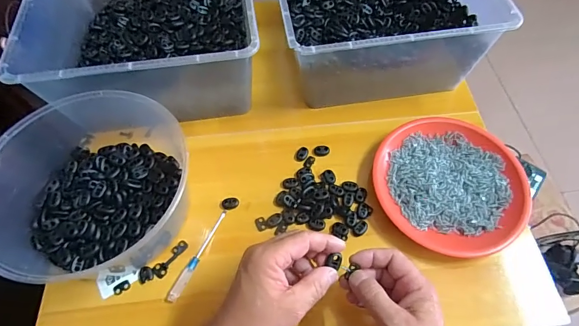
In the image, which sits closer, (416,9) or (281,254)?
(281,254)

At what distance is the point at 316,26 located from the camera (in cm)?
57.6

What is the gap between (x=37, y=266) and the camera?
0.442 metres

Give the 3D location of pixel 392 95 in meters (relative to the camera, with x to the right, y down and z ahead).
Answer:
(0.160, -0.106, 0.561)

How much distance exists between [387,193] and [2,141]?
46.3 centimetres

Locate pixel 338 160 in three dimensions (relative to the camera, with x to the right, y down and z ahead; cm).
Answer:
(7.0, -0.4, 51.4)

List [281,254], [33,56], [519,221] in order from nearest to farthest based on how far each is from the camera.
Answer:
[281,254] < [519,221] < [33,56]

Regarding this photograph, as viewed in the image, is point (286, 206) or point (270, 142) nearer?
point (286, 206)

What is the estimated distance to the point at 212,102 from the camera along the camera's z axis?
1.765 ft

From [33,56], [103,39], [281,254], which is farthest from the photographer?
[103,39]

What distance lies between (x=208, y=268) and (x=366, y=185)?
0.751 feet

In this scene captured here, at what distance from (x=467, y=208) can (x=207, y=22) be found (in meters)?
0.465

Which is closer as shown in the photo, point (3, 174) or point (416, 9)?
point (3, 174)

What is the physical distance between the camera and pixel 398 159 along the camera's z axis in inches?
19.55

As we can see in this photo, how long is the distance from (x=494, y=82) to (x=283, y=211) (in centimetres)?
105.7

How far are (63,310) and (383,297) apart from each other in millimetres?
359

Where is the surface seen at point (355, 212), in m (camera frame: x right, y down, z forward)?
(0.086, 0.064, 0.473)

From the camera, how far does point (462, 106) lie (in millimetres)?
554

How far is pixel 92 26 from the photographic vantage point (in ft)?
2.001

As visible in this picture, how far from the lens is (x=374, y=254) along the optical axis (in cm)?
36.9

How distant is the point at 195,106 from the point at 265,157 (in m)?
0.126

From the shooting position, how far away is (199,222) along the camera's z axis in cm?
47.9

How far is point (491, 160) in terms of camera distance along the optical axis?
1.604 ft
